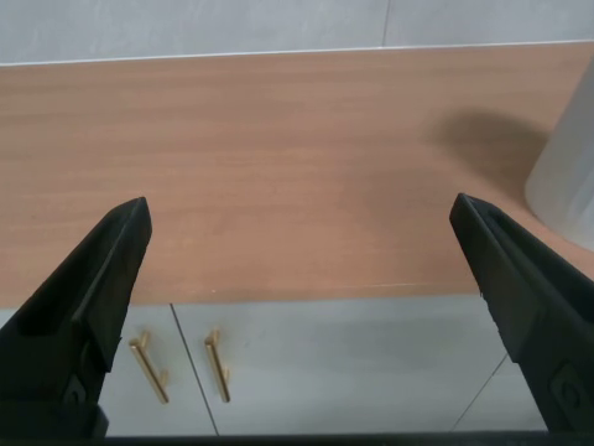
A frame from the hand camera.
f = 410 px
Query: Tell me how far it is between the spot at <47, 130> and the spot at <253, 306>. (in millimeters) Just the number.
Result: 452
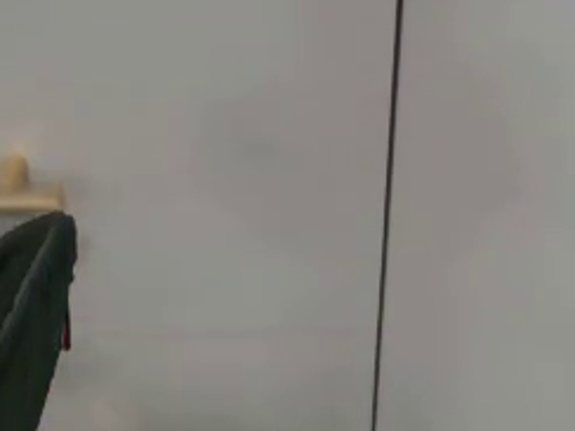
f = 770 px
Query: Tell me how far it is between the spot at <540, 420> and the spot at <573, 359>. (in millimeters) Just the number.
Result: 65
